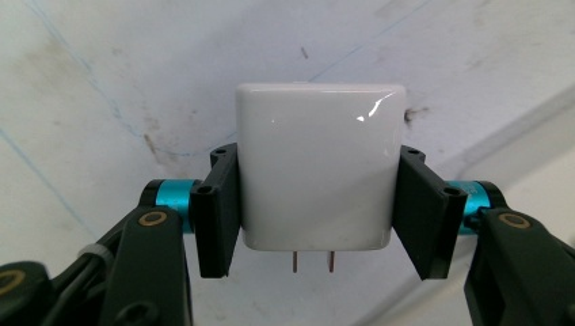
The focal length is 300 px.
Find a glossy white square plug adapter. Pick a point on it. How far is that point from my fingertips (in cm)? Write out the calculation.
Where the fingertips would meet: pixel (313, 168), depth ≈ 11.2 cm
Glossy white square plug adapter: pixel (320, 131), depth ≈ 8.6 cm
Ahead = object depth - fingertip depth = 8.6 - 11.2 = -2.6 cm
Right of the fingertips ≈ 0.0 cm
Down from the fingertips ≈ -1.1 cm
Straight-line distance = √(ahead² + right² + down²) = √((-2.6)² + 0.0² + (-1.1)²) = 2.8 cm
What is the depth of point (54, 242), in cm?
15.4
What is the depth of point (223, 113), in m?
0.141
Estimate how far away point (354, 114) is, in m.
0.085
